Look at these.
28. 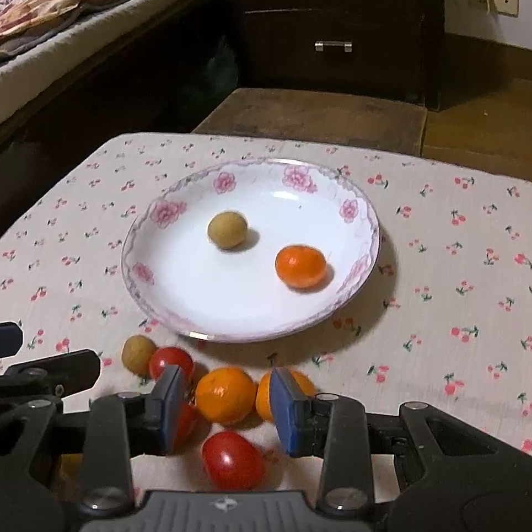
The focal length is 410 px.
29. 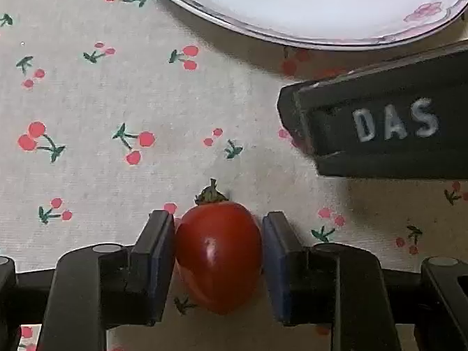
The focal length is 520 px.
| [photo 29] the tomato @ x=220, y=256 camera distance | 14.3cm |
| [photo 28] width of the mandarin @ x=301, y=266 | 3.5cm |
